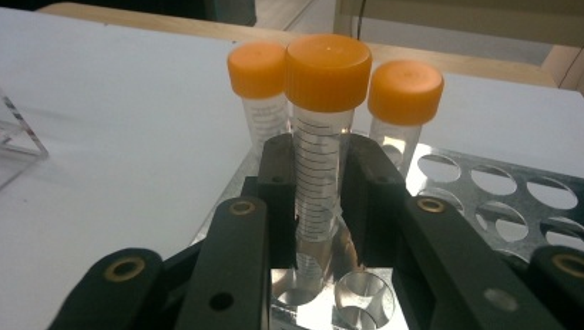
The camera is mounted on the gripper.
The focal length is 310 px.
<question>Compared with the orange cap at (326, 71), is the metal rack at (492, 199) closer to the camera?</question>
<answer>No</answer>
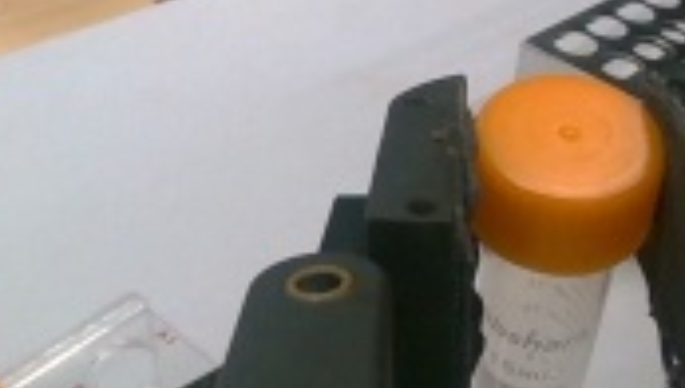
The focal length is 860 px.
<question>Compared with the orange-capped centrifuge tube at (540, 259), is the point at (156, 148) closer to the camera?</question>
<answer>No</answer>
